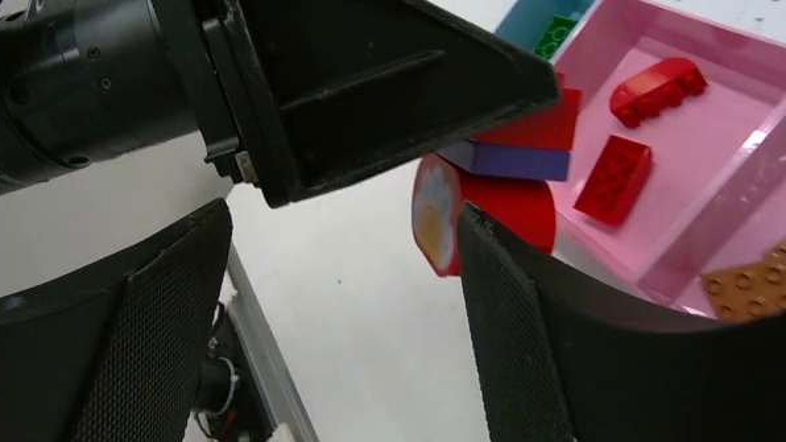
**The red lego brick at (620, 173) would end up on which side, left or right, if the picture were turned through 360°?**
right

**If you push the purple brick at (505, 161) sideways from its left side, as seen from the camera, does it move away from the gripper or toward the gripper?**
away from the gripper

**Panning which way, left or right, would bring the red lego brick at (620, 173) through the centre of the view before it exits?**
right

